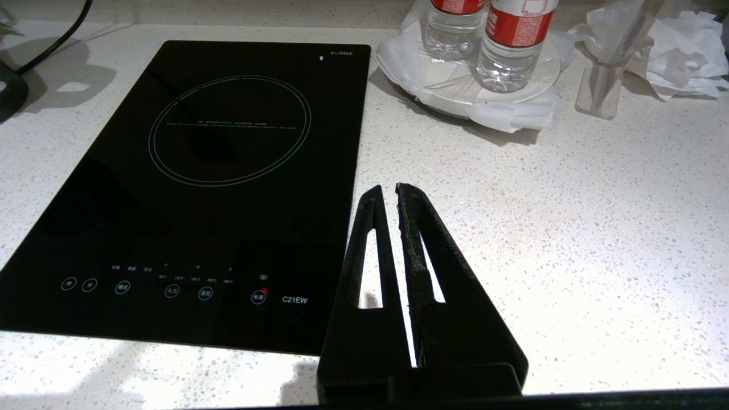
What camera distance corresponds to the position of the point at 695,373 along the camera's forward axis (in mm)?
273

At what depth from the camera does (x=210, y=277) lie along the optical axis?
320mm

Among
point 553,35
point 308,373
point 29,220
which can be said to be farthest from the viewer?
point 553,35

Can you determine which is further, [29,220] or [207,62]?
[207,62]

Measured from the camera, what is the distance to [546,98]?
0.394 meters

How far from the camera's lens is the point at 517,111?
376 millimetres

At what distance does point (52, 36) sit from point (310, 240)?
551 millimetres

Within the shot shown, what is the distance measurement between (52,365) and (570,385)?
395 mm

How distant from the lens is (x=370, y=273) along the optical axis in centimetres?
32.2

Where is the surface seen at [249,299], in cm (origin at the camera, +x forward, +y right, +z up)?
(30.7, -9.5, -7.7)

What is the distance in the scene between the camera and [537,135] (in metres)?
0.417

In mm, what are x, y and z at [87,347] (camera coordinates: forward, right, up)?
(293, -221, -112)

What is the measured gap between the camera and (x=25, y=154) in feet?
1.371

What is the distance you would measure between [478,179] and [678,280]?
19.1 cm

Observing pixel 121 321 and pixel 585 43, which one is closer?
pixel 121 321

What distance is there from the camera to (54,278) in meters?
0.324

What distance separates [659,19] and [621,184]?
0.269 meters

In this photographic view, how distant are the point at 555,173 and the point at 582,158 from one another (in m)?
0.041

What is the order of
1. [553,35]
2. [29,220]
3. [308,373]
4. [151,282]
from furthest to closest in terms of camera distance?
[553,35]
[29,220]
[151,282]
[308,373]

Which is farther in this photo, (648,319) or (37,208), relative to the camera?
(37,208)

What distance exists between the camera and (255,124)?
430 millimetres

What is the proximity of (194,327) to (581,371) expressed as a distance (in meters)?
0.302

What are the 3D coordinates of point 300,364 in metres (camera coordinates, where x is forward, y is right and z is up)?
(0.282, -0.049, -0.120)
